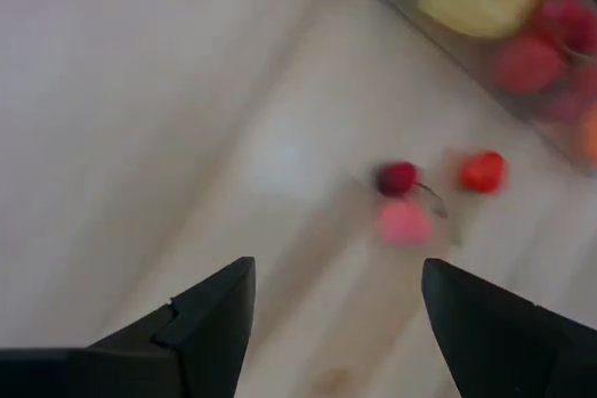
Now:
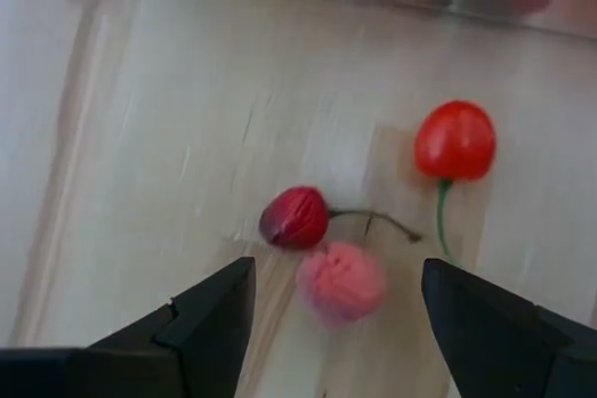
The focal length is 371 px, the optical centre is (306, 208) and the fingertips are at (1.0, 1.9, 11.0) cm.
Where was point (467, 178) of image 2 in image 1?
[480, 191]
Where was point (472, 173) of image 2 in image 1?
[484, 189]
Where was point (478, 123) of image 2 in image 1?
[499, 167]
